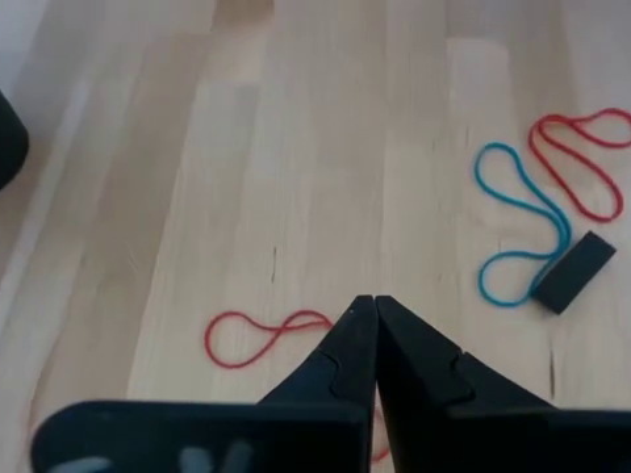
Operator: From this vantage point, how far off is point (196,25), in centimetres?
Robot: 34.6 cm.
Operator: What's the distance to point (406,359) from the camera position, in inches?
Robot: 2.8 in.
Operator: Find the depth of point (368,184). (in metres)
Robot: 0.286 m.
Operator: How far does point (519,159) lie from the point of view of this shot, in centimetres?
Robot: 29.1 cm.
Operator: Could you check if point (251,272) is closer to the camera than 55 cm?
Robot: Yes.
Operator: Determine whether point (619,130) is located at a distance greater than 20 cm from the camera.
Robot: Yes.
